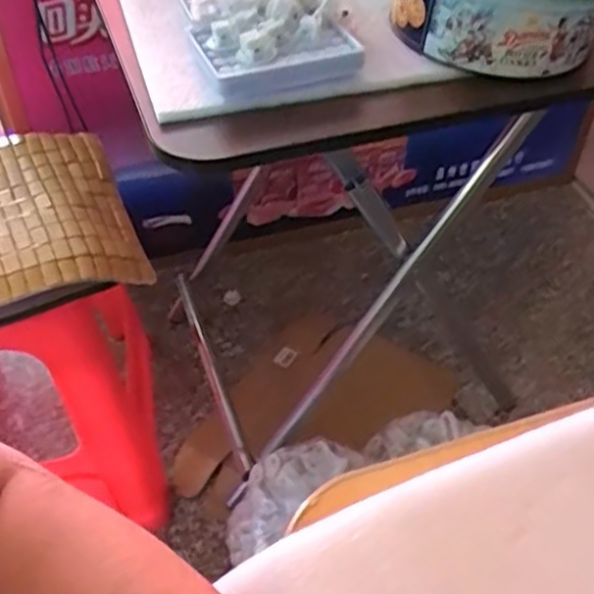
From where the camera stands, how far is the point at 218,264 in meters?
1.393

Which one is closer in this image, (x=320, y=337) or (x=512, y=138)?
(x=512, y=138)

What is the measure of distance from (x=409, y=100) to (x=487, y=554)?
0.428 metres

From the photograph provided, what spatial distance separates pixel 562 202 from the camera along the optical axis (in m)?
1.564

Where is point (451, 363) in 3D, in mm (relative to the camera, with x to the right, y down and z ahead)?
(281, 120, 1300)

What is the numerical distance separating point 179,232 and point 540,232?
0.756 meters

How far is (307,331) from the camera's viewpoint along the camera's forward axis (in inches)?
52.05

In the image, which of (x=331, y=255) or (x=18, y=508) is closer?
(x=18, y=508)

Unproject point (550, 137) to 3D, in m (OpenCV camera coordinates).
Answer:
(0.552, -0.347, 1.556)

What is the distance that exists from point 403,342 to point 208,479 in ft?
1.399

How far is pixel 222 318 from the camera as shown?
1347 mm

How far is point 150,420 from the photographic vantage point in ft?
3.808

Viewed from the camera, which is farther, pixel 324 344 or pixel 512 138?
pixel 324 344

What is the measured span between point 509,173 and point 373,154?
35.4 centimetres

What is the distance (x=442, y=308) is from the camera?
136.7cm

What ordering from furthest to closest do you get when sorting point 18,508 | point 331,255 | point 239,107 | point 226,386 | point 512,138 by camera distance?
point 331,255
point 226,386
point 512,138
point 239,107
point 18,508

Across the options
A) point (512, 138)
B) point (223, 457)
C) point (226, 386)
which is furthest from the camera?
point (226, 386)

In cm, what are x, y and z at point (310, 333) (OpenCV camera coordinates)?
(2.4, 6.8, 131.8)

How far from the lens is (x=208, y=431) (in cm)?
116.3

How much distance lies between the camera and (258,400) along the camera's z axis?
1269mm

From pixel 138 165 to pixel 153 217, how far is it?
0.415 feet

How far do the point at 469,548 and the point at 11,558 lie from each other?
0.174 meters

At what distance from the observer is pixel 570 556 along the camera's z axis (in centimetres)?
28.4
